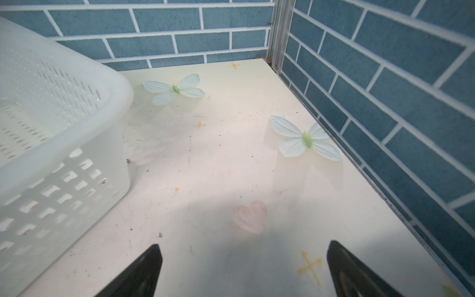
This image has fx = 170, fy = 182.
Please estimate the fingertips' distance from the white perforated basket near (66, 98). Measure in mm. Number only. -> 216
